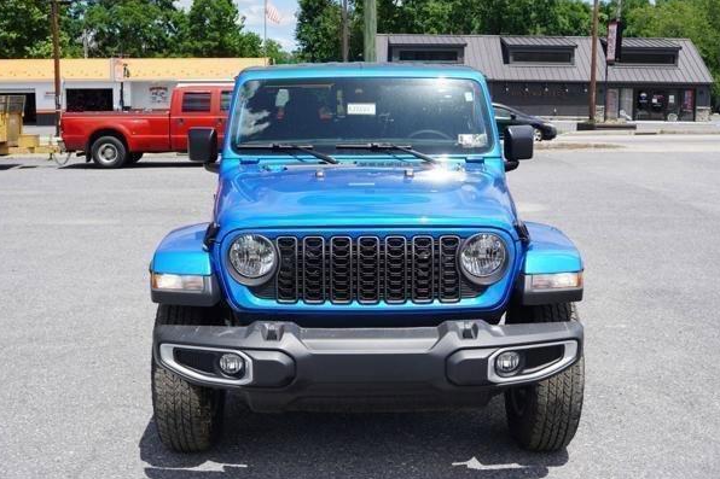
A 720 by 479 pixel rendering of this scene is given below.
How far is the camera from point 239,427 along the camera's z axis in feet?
16.0

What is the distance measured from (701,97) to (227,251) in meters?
64.1

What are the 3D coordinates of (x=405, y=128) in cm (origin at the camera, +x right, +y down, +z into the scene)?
(25, -62, 523)

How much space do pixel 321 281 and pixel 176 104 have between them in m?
18.4

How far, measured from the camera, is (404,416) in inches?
198

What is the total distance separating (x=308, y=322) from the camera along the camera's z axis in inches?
159

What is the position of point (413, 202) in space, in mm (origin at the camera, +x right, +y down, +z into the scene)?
(236, -164, 4114)

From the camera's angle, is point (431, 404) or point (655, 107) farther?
point (655, 107)

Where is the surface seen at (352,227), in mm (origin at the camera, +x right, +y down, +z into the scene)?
(-33, -50, 3916)

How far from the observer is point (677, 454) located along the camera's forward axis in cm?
450

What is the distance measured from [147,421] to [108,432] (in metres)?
0.23

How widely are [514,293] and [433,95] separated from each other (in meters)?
1.63

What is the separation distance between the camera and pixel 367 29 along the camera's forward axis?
24859mm

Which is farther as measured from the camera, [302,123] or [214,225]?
[302,123]

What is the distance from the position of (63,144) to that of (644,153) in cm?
1507

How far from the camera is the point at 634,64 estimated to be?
63.0 meters

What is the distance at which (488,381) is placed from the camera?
3.76m

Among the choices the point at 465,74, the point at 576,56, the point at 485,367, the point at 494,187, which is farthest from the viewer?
the point at 576,56

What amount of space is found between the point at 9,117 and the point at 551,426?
20.7 m

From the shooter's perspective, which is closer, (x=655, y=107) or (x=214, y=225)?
(x=214, y=225)

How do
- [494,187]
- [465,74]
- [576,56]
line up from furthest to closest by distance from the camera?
[576,56] → [465,74] → [494,187]

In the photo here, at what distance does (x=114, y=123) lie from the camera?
21.8 metres

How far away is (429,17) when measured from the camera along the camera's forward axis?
7991cm
